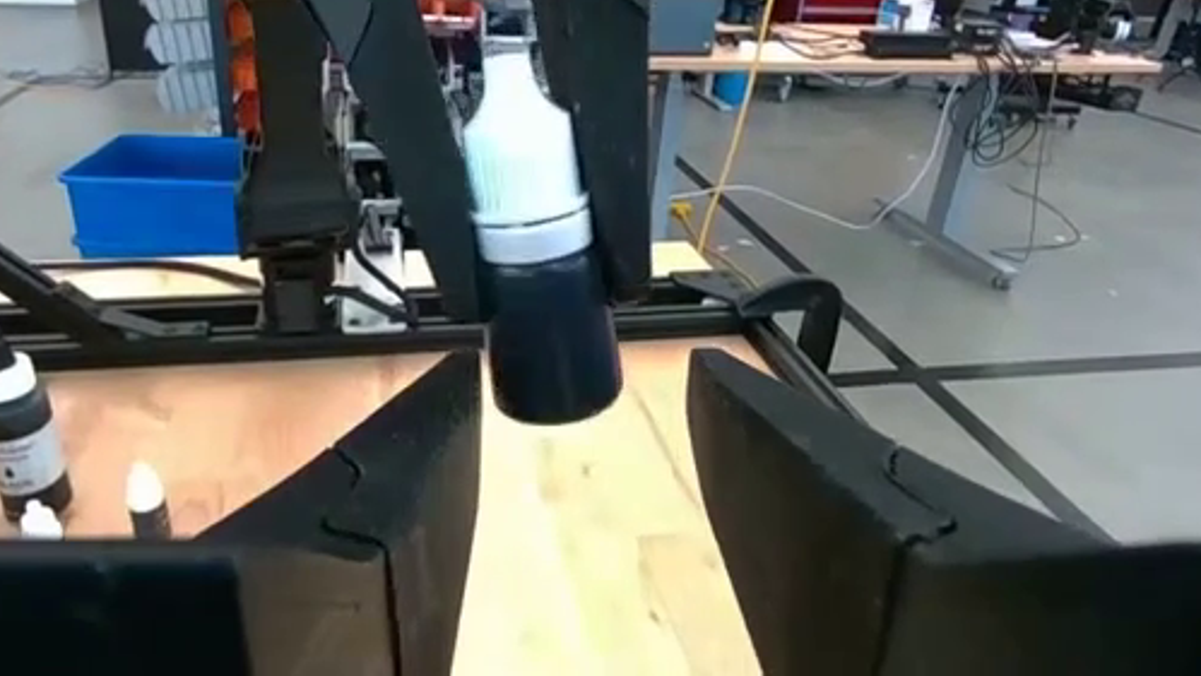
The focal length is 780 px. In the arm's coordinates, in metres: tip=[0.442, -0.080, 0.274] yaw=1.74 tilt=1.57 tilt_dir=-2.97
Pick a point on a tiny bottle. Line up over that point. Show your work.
Tiny bottle: at (540, 244)
Where the gripper would land: (581, 378)
Gap right in the image ≈ -0.007 m
Gap up in the image ≈ -0.002 m
Image right, in the arm's axes = (cos(yaw), sin(yaw)) = (cos(1.74), sin(1.74)) = (-0.168, 0.986)
Image up, in the arm's axes = (-sin(yaw), cos(yaw)) = (-0.986, -0.168)
Move = gap right × image right + gap up × image up = -0.007 × (-0.168, 0.986) + (-0.002) × (-0.986, -0.168) = (0.003, -0.007) m
Target = tip + move = (0.442, -0.080) + (0.003, -0.007) = (0.445, -0.087) m
Distance to move = √(0.003² + (-0.007)²) = 0.008 m
Already lined up (within 0.02 m)? 0.008 < 0.02, so yes
